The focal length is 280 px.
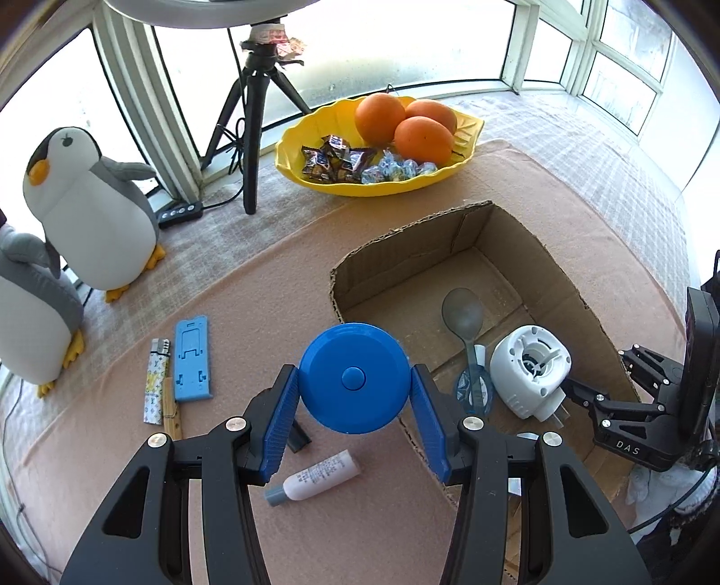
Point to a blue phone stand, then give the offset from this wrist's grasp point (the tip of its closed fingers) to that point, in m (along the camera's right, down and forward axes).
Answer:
(192, 358), offset (-0.140, 0.016, 0.078)

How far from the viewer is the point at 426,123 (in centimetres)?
27.1

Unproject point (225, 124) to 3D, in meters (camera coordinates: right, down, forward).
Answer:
(-0.156, -0.211, 0.260)

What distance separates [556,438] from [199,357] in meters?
0.246

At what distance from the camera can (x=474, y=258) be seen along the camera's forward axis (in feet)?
0.822

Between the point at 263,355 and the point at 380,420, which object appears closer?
the point at 380,420

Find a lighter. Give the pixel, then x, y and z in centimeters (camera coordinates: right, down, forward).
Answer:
(155, 383), at (-17.7, 7.4, 19.3)

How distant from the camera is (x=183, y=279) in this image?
0.846 ft

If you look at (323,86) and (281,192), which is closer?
(281,192)

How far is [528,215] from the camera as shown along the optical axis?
0.949ft

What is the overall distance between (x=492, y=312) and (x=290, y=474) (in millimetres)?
212

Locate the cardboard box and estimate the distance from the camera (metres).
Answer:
(405, 252), 0.212 metres

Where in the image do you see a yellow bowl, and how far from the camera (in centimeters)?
(297, 149), 30.3 centimeters

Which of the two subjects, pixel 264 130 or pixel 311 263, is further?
pixel 264 130

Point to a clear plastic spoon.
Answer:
(464, 315)

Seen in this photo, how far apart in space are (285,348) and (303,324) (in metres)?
0.025

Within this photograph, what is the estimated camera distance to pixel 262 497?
162mm

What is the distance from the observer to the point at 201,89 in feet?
0.794

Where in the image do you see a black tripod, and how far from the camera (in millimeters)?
(252, 135), 242 millimeters

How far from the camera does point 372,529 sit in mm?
151

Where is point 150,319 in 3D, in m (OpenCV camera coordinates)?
(-0.215, 0.021, 0.235)

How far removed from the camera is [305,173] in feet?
0.872

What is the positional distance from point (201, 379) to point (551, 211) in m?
0.447
